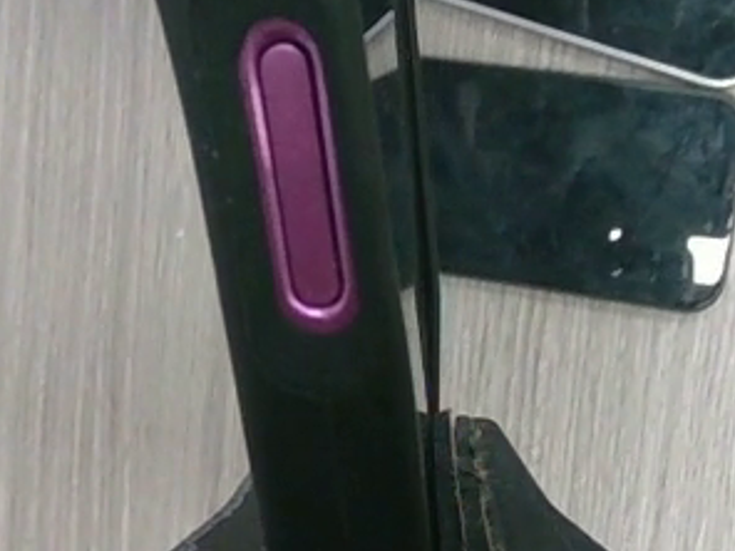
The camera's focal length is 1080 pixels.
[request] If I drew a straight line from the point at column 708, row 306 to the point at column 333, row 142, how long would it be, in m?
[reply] 0.302 metres
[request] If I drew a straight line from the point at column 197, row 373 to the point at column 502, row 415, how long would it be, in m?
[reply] 0.110 metres
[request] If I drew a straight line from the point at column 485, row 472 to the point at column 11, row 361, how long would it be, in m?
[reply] 0.323 metres
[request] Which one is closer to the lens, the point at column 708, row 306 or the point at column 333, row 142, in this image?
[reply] The point at column 333, row 142
